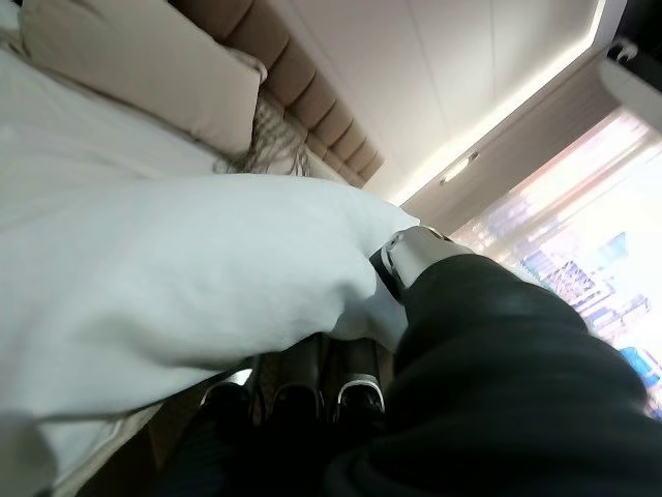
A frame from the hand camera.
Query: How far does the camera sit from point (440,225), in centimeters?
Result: It's roughly 329.4 centimeters from the lens.
